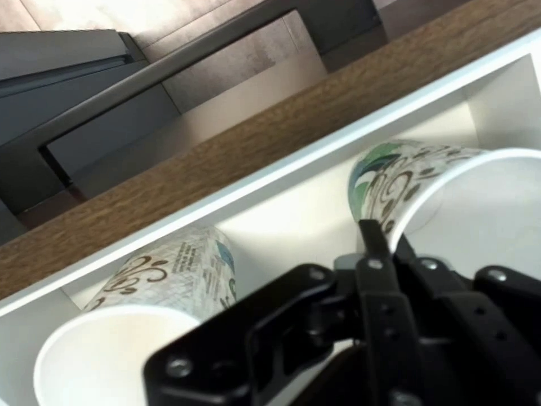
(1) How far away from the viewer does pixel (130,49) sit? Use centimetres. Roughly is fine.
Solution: 85 centimetres
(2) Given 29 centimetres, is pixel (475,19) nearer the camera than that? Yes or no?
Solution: yes
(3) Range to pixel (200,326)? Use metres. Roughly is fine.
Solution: 0.10 metres
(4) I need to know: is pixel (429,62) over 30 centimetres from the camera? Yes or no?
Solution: no
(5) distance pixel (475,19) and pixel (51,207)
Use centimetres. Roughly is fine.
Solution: 19 centimetres
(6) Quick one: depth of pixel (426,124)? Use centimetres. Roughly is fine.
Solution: 25 centimetres
